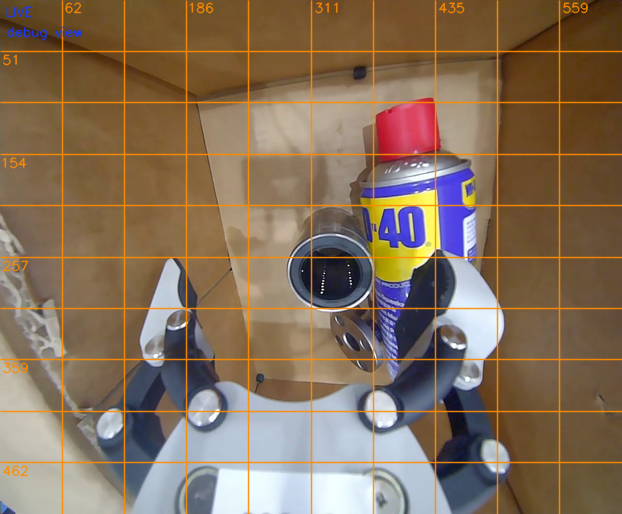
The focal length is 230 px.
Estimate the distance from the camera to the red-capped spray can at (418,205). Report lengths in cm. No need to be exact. approximately 12 centimeters
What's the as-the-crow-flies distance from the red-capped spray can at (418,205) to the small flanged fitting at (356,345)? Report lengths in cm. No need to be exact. approximately 13 centimeters
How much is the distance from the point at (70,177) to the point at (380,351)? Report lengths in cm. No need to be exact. approximately 21 centimeters
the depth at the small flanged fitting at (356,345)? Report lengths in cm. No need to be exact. approximately 20 centimeters
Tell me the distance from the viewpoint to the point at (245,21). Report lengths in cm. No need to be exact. approximately 9 centimeters
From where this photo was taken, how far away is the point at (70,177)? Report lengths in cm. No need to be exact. approximately 8 centimeters
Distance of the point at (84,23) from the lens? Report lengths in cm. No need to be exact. approximately 7 centimeters
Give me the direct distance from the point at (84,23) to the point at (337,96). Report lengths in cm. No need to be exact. approximately 14 centimeters
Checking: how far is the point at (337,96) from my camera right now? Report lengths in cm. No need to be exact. approximately 16 centimeters
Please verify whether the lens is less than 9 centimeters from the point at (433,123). no
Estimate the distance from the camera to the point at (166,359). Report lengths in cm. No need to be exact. approximately 7 centimeters
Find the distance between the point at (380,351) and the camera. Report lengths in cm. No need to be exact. approximately 18 centimeters
